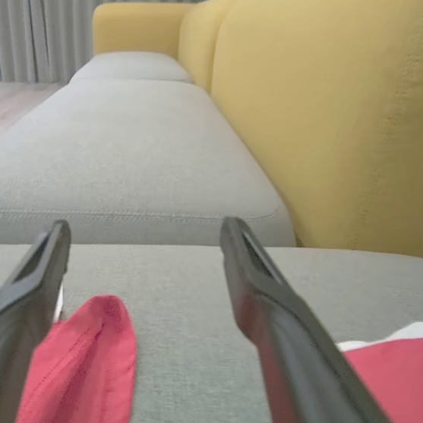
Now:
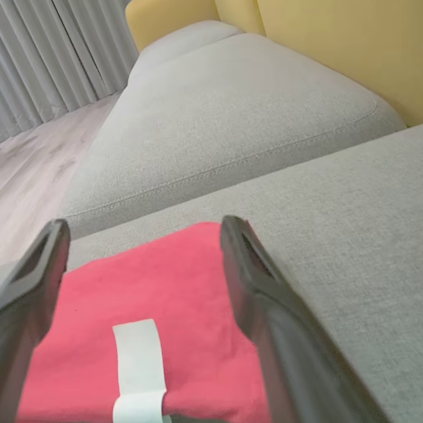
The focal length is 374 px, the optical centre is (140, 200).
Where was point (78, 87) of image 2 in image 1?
[21, 61]
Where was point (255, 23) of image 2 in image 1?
[205, 79]
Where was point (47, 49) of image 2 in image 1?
[2, 10]
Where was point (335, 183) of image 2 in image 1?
[214, 289]
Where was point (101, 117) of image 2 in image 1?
[31, 102]
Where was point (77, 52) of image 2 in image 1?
[33, 26]
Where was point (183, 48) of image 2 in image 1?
[134, 72]
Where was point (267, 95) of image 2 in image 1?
[189, 158]
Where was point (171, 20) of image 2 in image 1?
[134, 38]
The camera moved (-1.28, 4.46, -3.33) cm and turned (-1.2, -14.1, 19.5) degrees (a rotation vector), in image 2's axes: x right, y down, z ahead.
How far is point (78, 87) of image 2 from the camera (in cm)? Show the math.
Match in image 1: (21, 61)
Lens distortion: small
Corrected for the turn = (21, 61) rotated by (1.2, 14.1, -19.5) degrees = (77, 91)
Disparity in y = 91 - 87 = 4 px, too small to triangulate
Estimated depth ≈ 361.7 cm
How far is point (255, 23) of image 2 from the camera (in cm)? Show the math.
Match in image 1: (205, 79)
Lens distortion: small
Corrected for the turn = (205, 79) rotated by (1.2, 14.1, -19.5) degrees = (255, 30)
Disparity in y = 30 - 23 = 7 px, too small to triangulate
Estimated depth ≈ 145.0 cm
